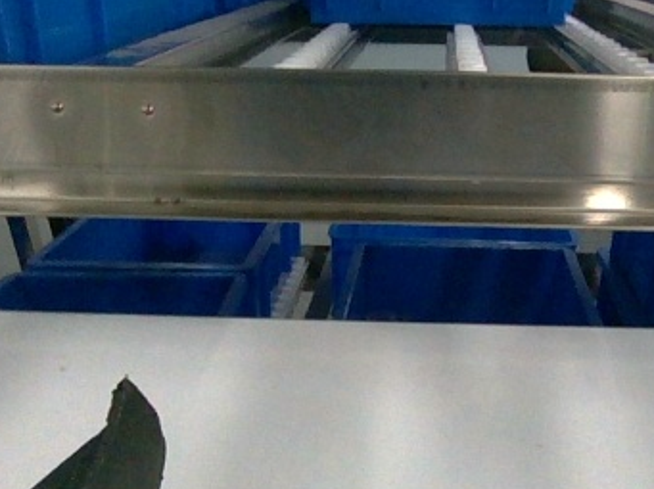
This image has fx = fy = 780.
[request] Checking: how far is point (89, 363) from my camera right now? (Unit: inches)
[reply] approximately 21.4 in
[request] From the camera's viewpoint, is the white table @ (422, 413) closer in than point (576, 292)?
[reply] yes
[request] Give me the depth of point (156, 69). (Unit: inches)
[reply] approximately 19.2 in
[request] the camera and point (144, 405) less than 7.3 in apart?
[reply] yes
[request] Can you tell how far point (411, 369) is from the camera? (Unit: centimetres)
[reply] approximately 51.7 cm
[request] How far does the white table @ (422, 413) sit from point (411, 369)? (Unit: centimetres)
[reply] approximately 4.6 cm
